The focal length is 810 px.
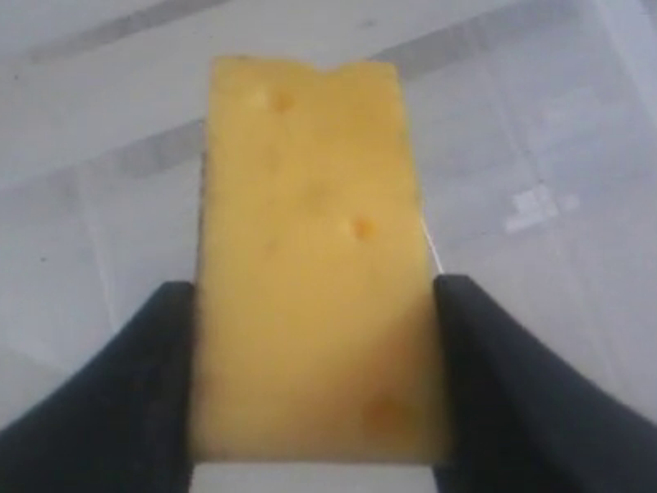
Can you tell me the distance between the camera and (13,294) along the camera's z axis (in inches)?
9.97

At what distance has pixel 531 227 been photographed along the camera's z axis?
336mm

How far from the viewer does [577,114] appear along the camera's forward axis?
0.27 metres

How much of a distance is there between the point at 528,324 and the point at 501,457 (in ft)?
0.84

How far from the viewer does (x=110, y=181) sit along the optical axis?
8.57 inches

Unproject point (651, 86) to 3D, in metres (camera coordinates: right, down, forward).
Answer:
(0.106, -0.053, 0.266)

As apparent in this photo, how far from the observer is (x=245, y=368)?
0.09 metres

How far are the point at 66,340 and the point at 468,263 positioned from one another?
0.16 metres

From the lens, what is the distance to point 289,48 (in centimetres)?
18.9

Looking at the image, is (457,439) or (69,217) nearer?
(457,439)

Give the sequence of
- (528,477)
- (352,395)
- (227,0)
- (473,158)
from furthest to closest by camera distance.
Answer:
(473,158)
(227,0)
(352,395)
(528,477)

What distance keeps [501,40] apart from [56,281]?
0.500ft

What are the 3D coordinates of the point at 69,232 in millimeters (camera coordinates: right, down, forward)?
(-75, -4, 235)

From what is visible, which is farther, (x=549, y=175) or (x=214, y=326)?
(x=549, y=175)

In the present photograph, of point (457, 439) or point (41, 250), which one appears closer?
point (457, 439)

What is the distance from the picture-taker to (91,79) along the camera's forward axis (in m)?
0.18

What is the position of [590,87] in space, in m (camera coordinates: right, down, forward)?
(0.082, -0.050, 0.252)

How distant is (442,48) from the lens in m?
0.21

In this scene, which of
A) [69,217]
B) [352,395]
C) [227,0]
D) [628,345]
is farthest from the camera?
[628,345]

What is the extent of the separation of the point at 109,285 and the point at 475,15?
14.6 cm

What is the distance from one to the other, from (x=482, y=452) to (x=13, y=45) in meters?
0.09

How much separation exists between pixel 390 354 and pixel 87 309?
0.20 meters

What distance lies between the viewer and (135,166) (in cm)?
21.6
